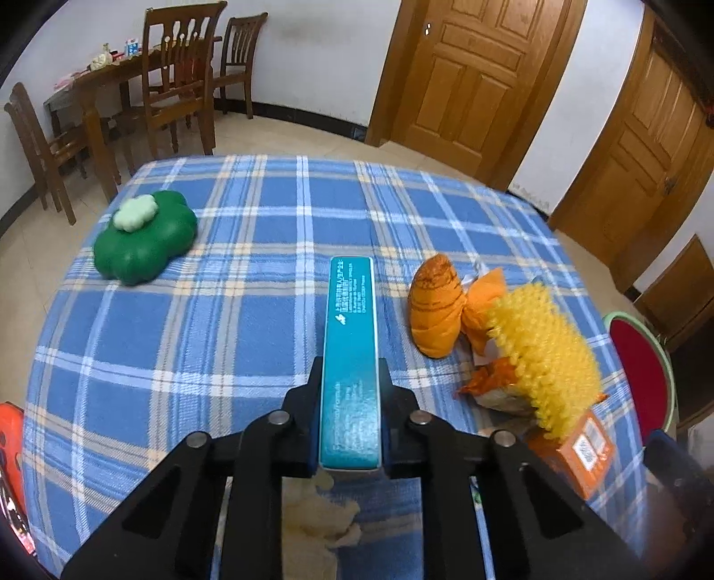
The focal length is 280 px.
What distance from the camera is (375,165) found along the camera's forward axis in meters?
0.303

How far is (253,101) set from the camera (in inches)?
66.06

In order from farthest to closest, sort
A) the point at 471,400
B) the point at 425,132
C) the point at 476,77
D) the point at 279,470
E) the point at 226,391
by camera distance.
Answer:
the point at 425,132 > the point at 476,77 > the point at 471,400 > the point at 226,391 > the point at 279,470

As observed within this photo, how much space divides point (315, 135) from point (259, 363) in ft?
6.141

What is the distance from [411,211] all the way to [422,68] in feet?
5.764

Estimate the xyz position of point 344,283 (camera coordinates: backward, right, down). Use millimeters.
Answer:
(-111, -4, -5)

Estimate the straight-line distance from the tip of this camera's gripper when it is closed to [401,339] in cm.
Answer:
5.0

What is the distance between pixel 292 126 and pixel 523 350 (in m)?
2.081

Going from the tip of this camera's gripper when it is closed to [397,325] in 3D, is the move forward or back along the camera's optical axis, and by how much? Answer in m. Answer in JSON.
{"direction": "forward", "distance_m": 0.045}

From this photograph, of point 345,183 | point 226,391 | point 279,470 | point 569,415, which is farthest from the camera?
point 345,183

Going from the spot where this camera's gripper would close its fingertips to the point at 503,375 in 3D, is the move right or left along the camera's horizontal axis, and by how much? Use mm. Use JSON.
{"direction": "right", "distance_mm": 76}

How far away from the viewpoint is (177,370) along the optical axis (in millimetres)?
129

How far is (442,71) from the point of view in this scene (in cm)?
123.6

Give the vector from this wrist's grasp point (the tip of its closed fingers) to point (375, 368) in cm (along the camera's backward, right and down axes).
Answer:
(4.1, 0.8, -1.0)

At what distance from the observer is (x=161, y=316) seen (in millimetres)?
145

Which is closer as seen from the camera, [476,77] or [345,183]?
[345,183]

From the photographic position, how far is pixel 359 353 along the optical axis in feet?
0.305

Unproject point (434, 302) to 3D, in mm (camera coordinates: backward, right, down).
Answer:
(-154, 47, 4)

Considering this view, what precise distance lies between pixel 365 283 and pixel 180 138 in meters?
2.112

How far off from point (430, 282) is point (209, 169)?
26.2 cm

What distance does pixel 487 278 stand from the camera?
15.9cm

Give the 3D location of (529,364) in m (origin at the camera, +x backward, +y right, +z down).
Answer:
(-0.106, 0.082, 0.032)

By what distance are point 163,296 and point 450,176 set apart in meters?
1.810

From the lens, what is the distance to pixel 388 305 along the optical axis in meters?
0.184

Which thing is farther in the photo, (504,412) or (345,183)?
(345,183)

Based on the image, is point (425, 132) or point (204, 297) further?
point (425, 132)

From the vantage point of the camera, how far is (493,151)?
147.1 cm
